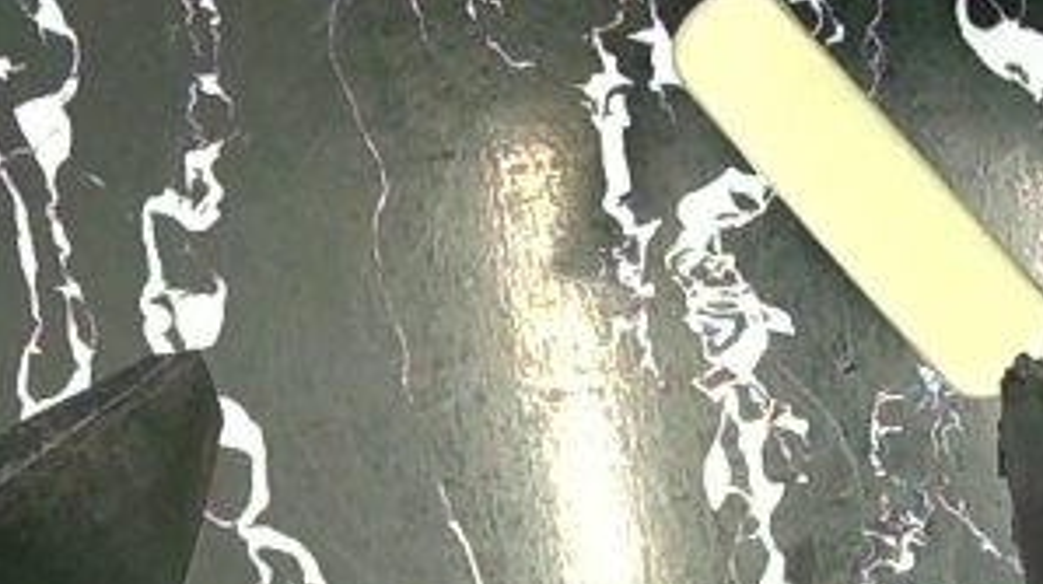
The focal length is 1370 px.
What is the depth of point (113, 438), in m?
0.121
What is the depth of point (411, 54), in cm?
34.0
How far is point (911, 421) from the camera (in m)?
0.337
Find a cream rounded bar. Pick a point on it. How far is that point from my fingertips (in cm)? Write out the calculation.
Where the fingertips would meet: pixel (596, 379), depth ≈ 14.9 cm
Cream rounded bar: pixel (761, 75), depth ≈ 29.2 cm
Ahead = object depth − fingertip depth = 29.2 − 14.9 = 14.3 cm
Right of the fingertips ≈ 3.3 cm
Down from the fingertips ≈ -4.6 cm
Straight-line distance = √(ahead² + right² + down²) = √(14.3² + 3.3² + (-4.6)²) = 15.4 cm
